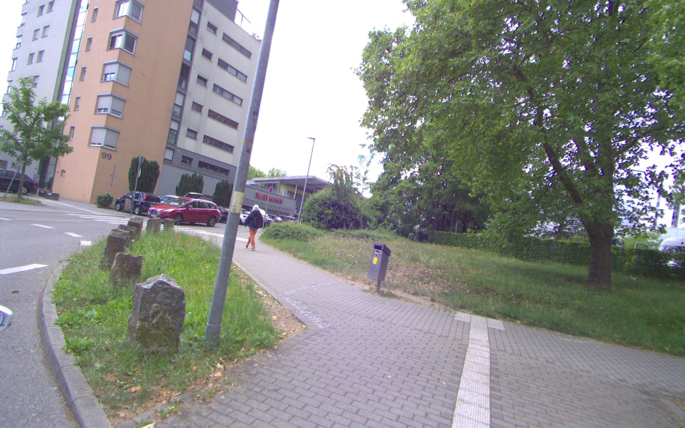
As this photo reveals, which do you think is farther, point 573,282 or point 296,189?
point 296,189

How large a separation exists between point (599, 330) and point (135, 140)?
35518 millimetres

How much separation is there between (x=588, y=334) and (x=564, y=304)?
2.12 metres

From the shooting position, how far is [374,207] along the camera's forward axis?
30.7m

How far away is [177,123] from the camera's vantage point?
115 ft

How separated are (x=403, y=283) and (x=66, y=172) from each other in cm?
3536

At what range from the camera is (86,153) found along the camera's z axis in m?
30.7

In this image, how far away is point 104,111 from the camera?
30.4 meters

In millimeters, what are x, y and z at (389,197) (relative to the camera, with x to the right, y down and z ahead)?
(4191, -2332, 32360)

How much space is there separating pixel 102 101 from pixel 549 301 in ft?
118

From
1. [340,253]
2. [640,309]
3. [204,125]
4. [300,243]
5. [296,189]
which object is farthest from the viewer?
[296,189]

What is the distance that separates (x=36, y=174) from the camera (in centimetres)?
3554

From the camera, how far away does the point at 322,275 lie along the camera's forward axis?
9.89m

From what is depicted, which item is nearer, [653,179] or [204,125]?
[653,179]

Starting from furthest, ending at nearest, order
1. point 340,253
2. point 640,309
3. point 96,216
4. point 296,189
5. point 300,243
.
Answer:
point 296,189 > point 96,216 > point 300,243 > point 340,253 > point 640,309

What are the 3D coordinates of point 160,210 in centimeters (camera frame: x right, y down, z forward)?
(-1062, -73, 2035)

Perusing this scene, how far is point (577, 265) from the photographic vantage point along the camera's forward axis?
1935cm

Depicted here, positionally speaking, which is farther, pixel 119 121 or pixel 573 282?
pixel 119 121

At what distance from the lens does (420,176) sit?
27884mm

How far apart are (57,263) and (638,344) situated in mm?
11350

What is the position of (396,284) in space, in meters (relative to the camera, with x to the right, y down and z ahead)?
(1.44, 1.62, 9.71)

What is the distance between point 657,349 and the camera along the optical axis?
653 centimetres

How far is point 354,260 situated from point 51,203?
70.1 ft
